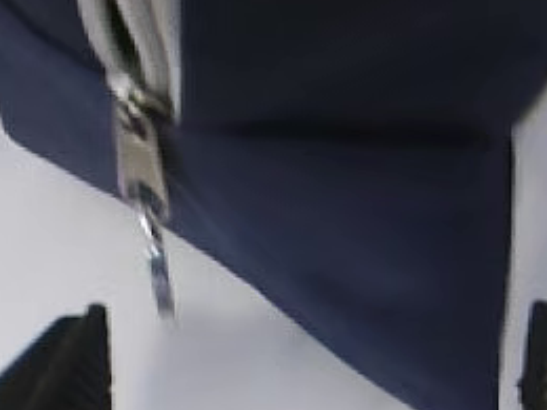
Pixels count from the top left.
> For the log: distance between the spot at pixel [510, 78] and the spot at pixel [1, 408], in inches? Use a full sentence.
Taking depth into account, the spot at pixel [510, 78] and the spot at pixel [1, 408] are 2.8 inches apart.
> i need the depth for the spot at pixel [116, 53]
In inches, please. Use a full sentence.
The estimated depth of the spot at pixel [116, 53] from the camera is 5.6 inches.
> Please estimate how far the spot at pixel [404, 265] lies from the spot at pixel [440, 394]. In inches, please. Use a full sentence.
The vector from the spot at pixel [404, 265] to the spot at pixel [440, 394] has a length of 1.8 inches.
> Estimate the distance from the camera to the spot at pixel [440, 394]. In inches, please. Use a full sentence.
The camera's distance to the spot at pixel [440, 394] comes out to 7.9 inches.
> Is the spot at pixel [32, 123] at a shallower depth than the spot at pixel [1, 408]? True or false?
false
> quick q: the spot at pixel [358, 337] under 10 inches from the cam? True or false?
true
